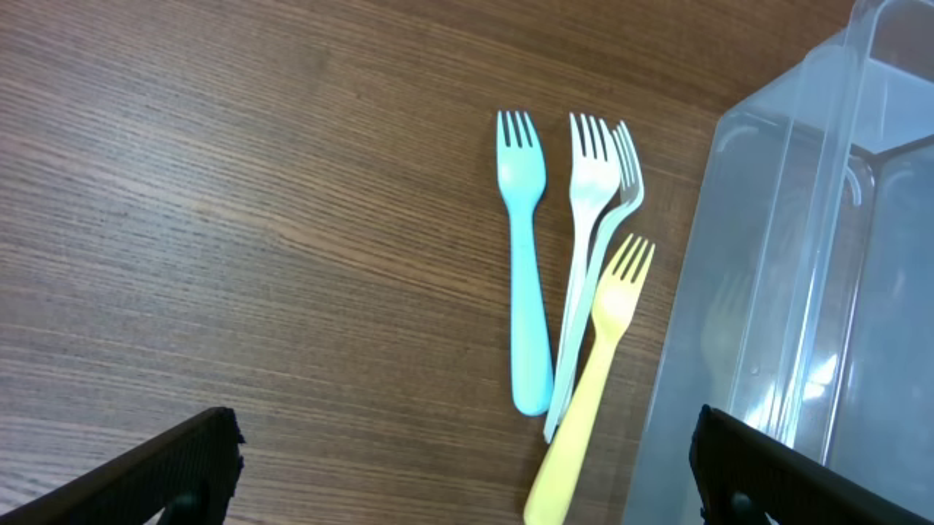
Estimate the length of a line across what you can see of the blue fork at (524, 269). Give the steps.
Actual size ≈ 15.8 cm
Edge pixels: (519, 112), (530, 415)
Size in pixels = sqrt((530 - 519)^2 + (415 - 112)^2) = 303 px
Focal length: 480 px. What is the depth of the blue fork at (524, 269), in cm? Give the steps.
Depth = focal length * actual size / size in pixels = 480 * 15.8 / 303 = 25.0 cm
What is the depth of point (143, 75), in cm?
21.6
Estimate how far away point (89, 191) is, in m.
0.21
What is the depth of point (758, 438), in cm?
7.7
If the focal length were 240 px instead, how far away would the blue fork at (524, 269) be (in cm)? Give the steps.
Depth = focal length * actual size / size in pixels = 240 * 15.8 / 303 = 12.5 cm
